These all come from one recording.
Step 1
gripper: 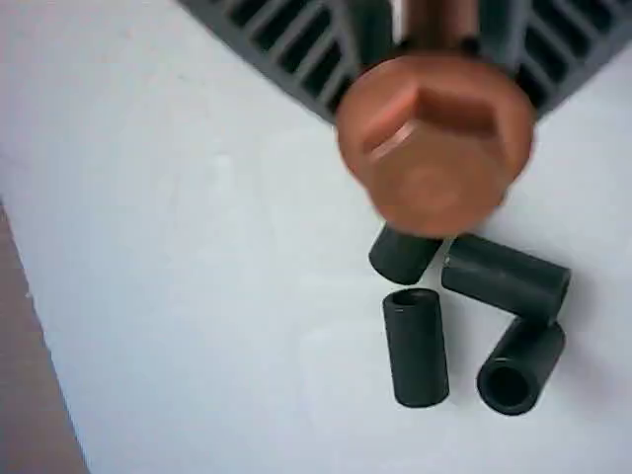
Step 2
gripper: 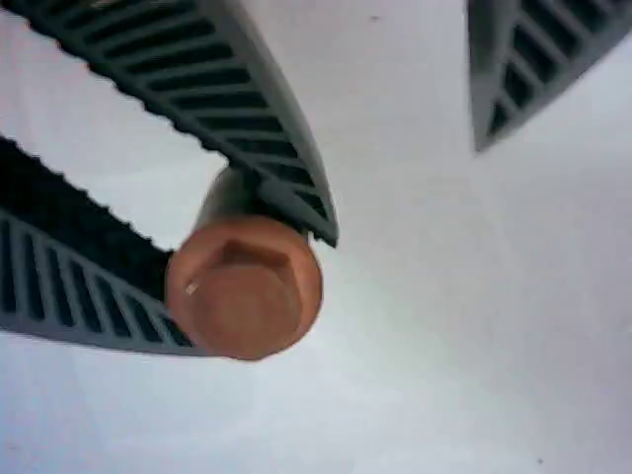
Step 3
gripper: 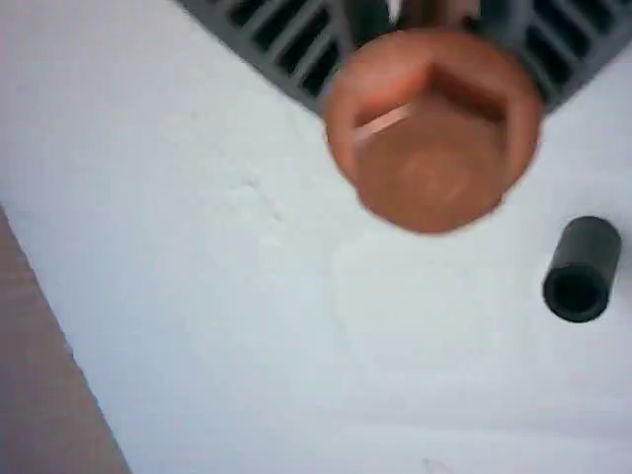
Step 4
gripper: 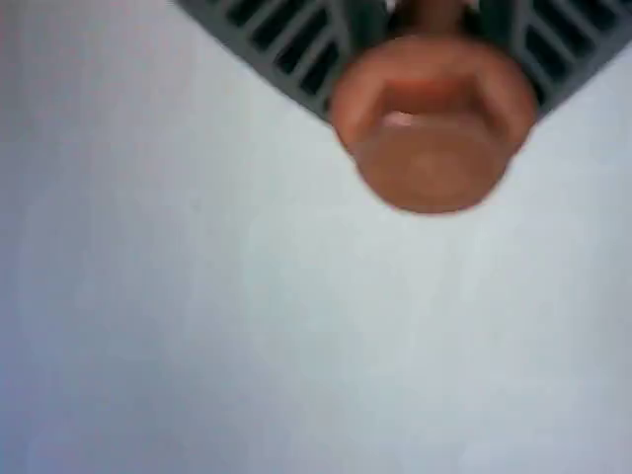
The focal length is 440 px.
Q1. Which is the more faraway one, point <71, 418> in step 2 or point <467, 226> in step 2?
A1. point <467, 226> in step 2

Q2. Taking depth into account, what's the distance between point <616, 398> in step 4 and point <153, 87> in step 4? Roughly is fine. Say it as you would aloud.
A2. fourteen inches

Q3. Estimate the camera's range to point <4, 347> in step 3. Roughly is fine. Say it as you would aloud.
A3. eight inches

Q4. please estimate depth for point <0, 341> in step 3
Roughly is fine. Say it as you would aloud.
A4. eight inches

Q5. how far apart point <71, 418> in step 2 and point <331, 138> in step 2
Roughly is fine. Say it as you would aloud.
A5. seven inches

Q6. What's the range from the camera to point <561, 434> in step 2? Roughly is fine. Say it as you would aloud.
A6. ten inches

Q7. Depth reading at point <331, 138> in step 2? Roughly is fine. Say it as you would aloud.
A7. nine inches

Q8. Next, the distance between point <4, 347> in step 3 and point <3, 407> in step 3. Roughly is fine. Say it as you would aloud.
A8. one inch

